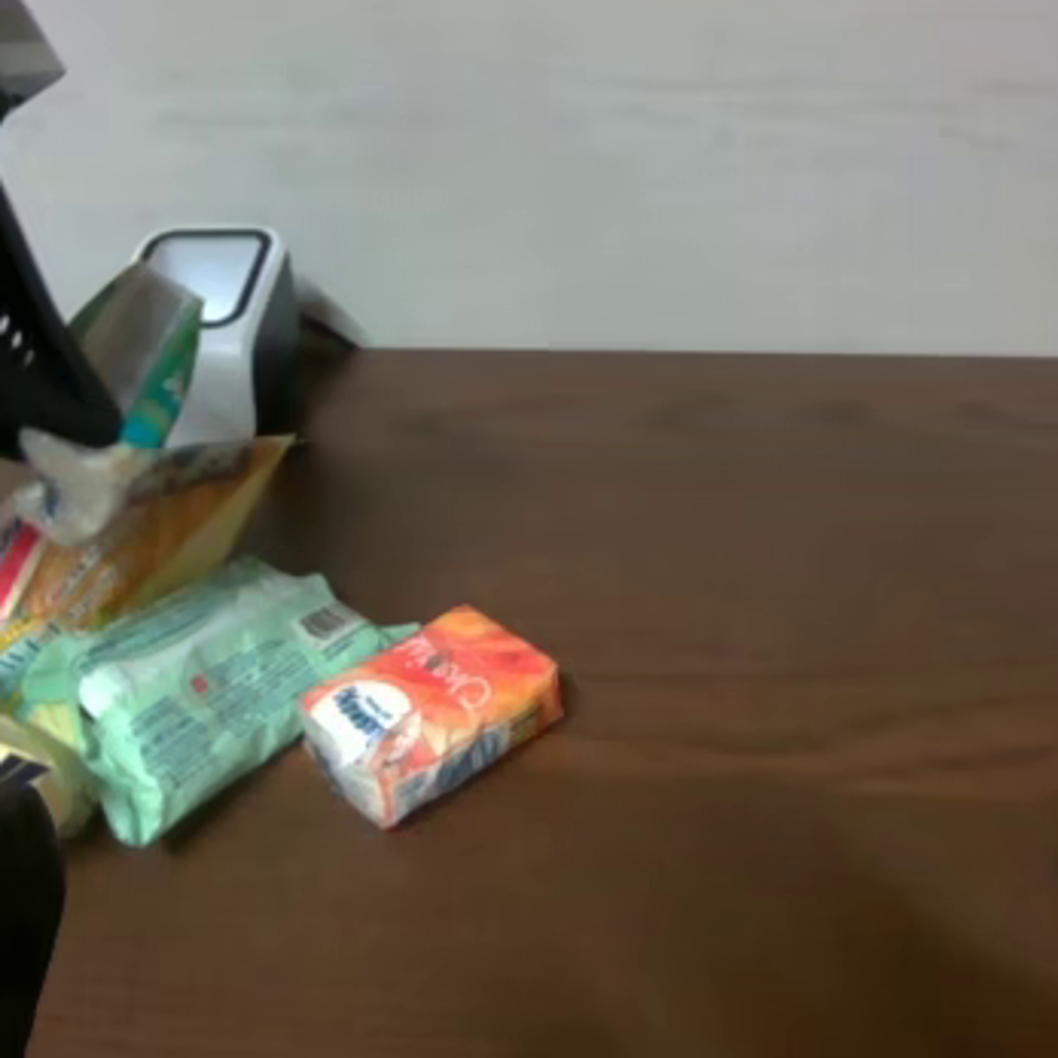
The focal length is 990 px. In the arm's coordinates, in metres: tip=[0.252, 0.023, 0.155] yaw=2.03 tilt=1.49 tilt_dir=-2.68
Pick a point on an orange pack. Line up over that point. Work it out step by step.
Orange pack: at (422, 711)
Going straight down, the gripper lands: below the image
Error right in the image ≈ -0.041 m
Error up in the image ≈ 0.164 m
Image right, in the arm's axes = (cos(yaw), sin(yaw)) = (cos(2.03), sin(2.03)) = (-0.443, 0.896)
Image up, in the arm's axes = (-sin(yaw), cos(yaw)) = (-0.896, -0.443)
Move = error right × image right + error up × image up = -0.041 × (-0.443, 0.896) + 0.164 × (-0.896, -0.443) = (-0.129, -0.109) m
New position = tip + move = (0.252, 0.023) + (-0.129, -0.109) = (0.123, -0.086) m
Length of the move = √((-0.129)² + (-0.109)²) = 0.169 m
Lined up to begin with (within 0.02 m)? 0.169 ≥ 0.02, so no
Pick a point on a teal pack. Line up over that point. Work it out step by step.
Teal pack: at (187, 681)
Going straight down, the gripper lands: below the image
Error right in the image ≈ -0.115 m
Error up in the image ≈ 0.174 m
Image right, in the arm's axes = (cos(yaw), sin(yaw)) = (cos(2.03), sin(2.03)) = (-0.443, 0.896)
Image up, in the arm's axes = (-sin(yaw), cos(yaw)) = (-0.896, -0.443)
Move = error right × image right + error up × image up = -0.115 × (-0.443, 0.896) + 0.174 × (-0.896, -0.443) = (-0.105, -0.180) m
New position = tip + move = (0.252, 0.023) + (-0.105, -0.180) = (0.147, -0.157) m
Length of the move = √((-0.105)² + (-0.180)²) = 0.208 m
Lined up to begin with (within 0.02 m)? 0.208 ≥ 0.02, so no
